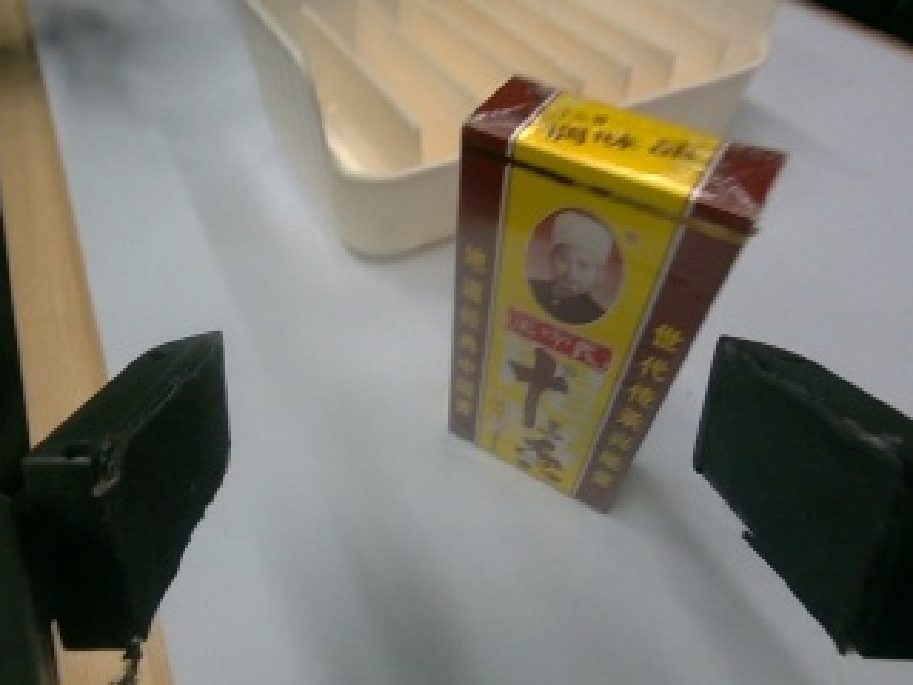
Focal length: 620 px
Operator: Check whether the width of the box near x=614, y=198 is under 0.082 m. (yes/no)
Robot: yes
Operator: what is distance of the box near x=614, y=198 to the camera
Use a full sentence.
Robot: The box near x=614, y=198 appears at a camera distance of 0.12 m.
